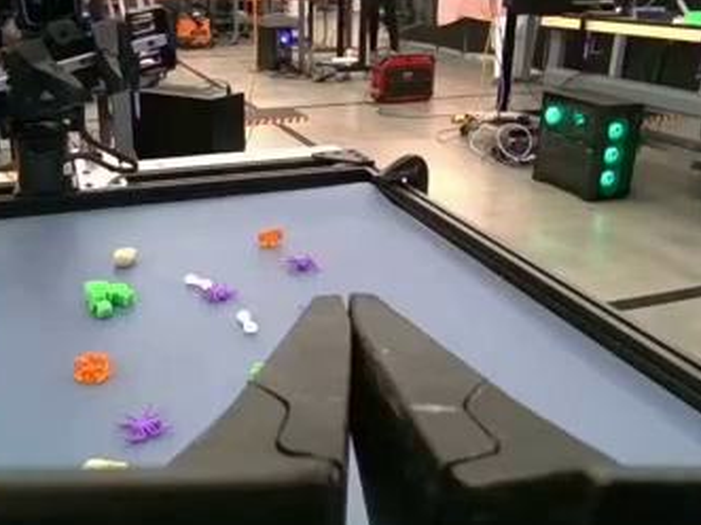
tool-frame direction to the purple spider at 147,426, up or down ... down
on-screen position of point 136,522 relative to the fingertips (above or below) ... below
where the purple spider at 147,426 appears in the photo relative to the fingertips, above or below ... below
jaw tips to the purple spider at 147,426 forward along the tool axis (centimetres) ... 21.4
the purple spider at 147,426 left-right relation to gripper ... left
